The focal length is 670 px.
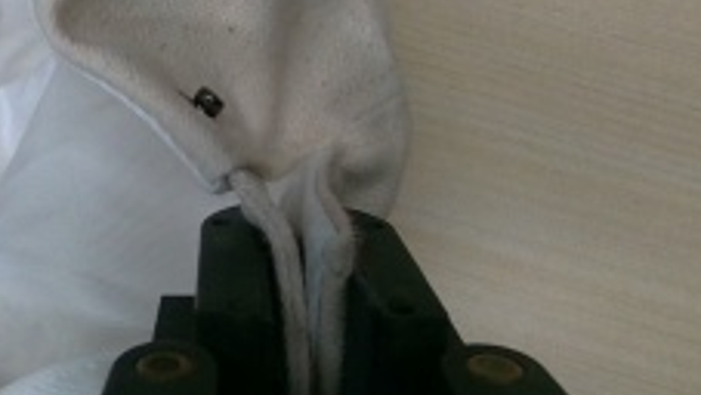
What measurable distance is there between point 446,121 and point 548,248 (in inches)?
1.75

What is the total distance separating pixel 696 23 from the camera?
0.180 m

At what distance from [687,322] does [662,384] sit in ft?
0.063

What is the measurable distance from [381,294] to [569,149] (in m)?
0.117

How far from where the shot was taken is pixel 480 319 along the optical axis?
194 mm

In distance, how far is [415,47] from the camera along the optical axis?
175 mm

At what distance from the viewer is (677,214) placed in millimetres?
191

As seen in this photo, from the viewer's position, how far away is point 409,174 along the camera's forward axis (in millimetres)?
183

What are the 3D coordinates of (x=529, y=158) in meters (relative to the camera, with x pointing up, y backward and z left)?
(0.010, -0.184, -0.045)

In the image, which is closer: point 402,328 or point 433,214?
point 402,328

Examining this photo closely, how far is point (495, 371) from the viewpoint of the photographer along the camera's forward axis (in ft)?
0.244

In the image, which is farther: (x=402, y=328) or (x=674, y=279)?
(x=674, y=279)

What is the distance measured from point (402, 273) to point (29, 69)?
0.380 feet

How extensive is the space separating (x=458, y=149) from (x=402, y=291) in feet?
0.340

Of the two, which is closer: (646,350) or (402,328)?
(402,328)

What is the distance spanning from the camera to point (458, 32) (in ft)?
0.574

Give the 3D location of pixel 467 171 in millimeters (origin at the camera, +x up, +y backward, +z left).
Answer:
(7, -183, -30)

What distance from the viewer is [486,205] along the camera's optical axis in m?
0.186

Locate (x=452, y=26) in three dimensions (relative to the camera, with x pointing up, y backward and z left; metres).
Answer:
(0.042, -0.175, -0.024)

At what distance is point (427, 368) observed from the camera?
0.078m

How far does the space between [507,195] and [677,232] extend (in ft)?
0.149
